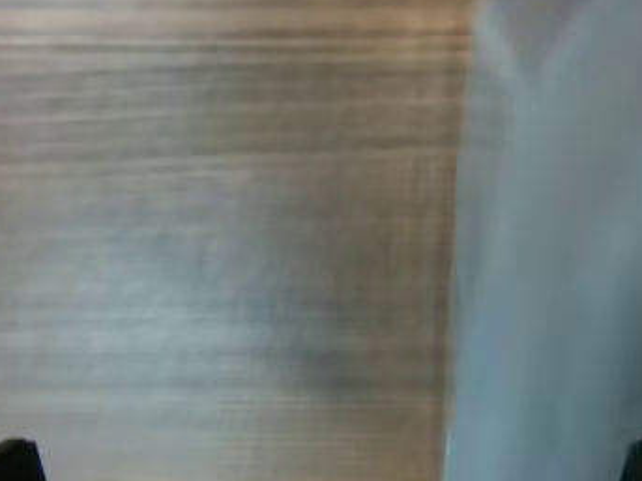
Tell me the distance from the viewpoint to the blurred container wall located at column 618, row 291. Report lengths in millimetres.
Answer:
about 136 millimetres
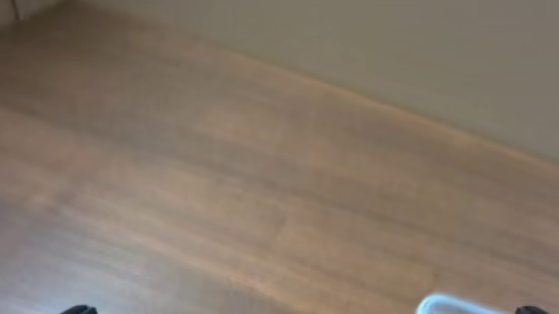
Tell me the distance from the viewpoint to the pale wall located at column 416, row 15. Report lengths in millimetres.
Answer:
about 558 millimetres
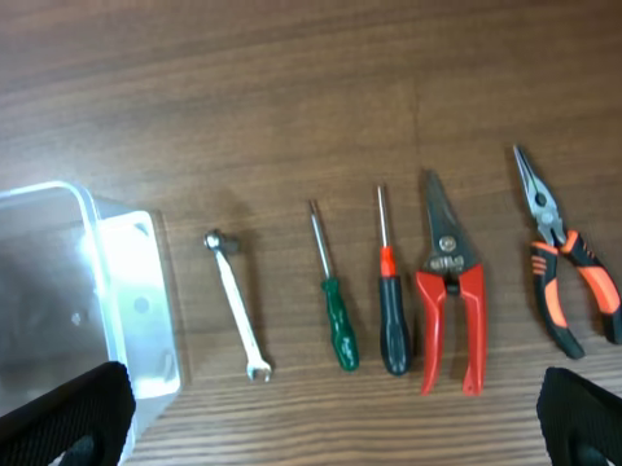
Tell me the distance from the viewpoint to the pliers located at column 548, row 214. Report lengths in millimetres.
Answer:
about 303 millimetres
